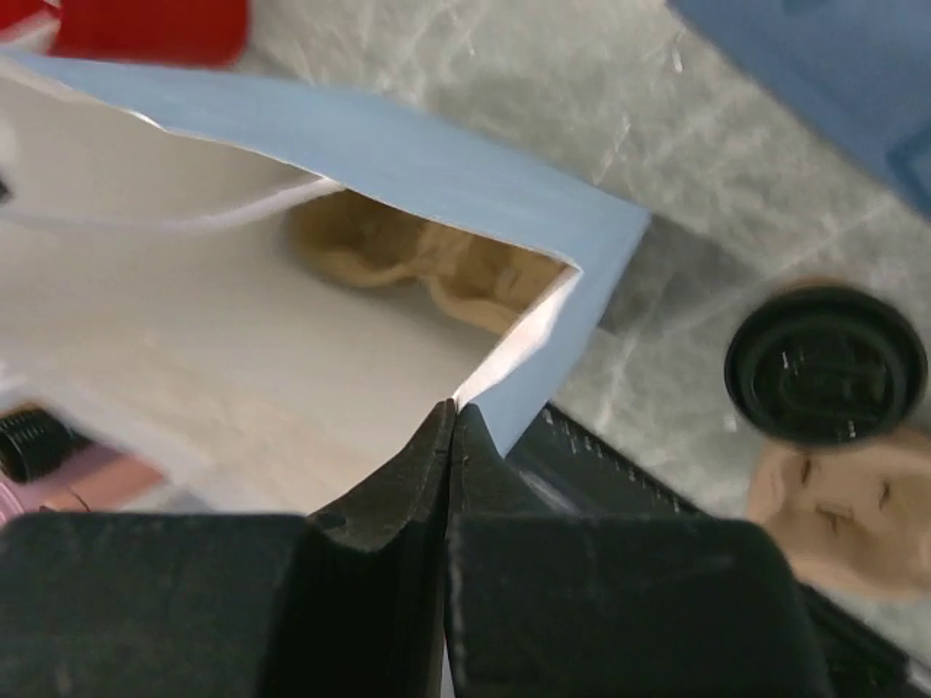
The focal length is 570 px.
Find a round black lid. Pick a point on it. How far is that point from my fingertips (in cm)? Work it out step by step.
Where the fingertips would meet: pixel (456, 417), depth: about 14.9 cm
Round black lid: pixel (825, 364), depth: about 27.2 cm
Forward = object depth - fingertip depth = 27.2 - 14.9 = 12.3 cm
Right of the fingertips: about 17.2 cm
Down from the fingertips: about -1.0 cm
Straight-line distance = sqrt(forward^2 + right^2 + down^2) = sqrt(12.3^2 + 17.2^2 + (-1.0)^2) = 21.2 cm
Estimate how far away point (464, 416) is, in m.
0.13
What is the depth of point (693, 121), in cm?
35.5
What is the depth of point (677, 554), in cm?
3.2
